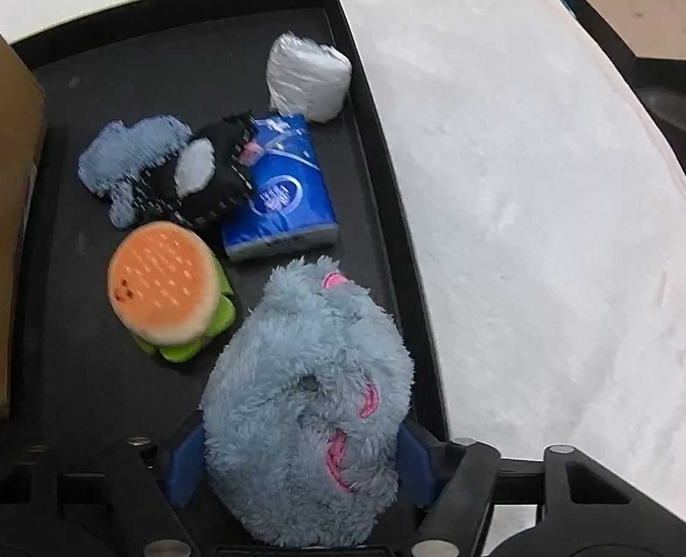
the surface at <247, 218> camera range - 19.9 centimetres
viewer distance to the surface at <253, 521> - 11.4 centimetres
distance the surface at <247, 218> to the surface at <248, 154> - 3.3 centimetres
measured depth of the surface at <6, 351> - 16.7 centimetres
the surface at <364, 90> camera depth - 22.0 centimetres
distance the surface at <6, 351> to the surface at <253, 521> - 14.6 centimetres
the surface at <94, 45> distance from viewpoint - 27.0 centimetres
